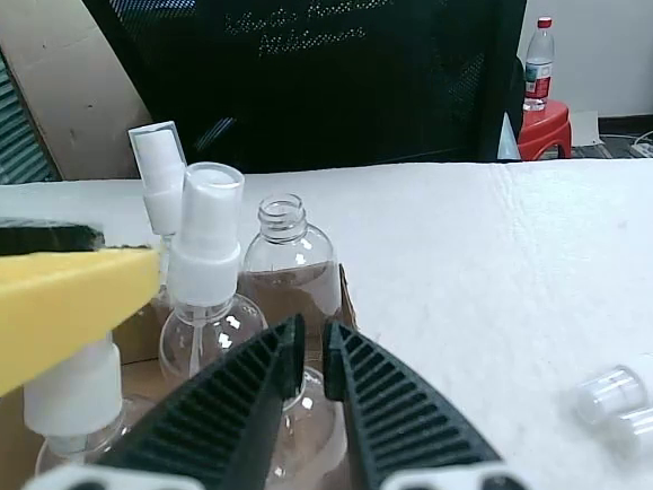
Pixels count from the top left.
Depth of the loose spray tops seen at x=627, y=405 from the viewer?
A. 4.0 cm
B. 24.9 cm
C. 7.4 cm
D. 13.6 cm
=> B
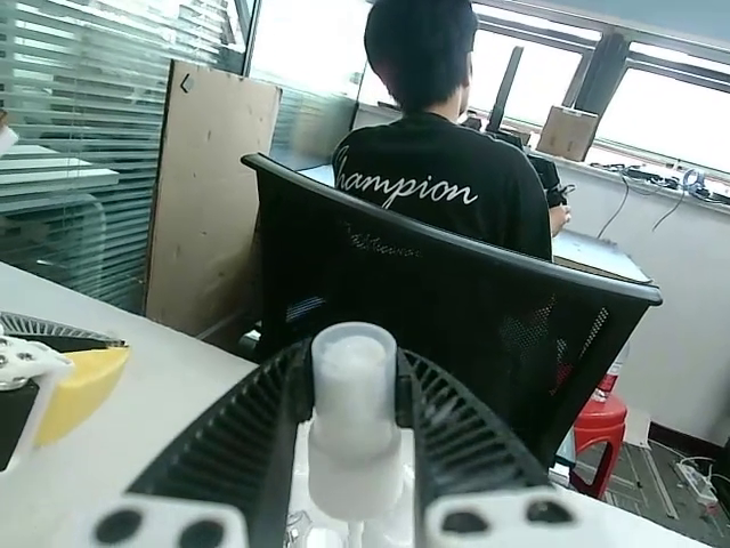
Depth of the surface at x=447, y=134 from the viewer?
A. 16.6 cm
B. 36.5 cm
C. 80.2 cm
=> C
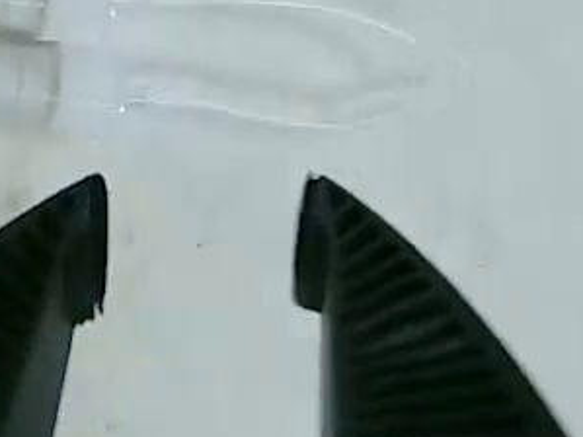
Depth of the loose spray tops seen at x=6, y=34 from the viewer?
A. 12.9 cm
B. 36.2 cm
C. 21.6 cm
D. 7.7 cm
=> C
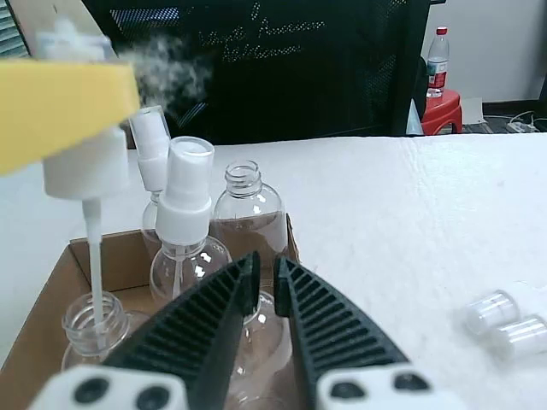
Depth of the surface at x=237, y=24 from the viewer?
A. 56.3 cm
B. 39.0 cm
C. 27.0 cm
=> A
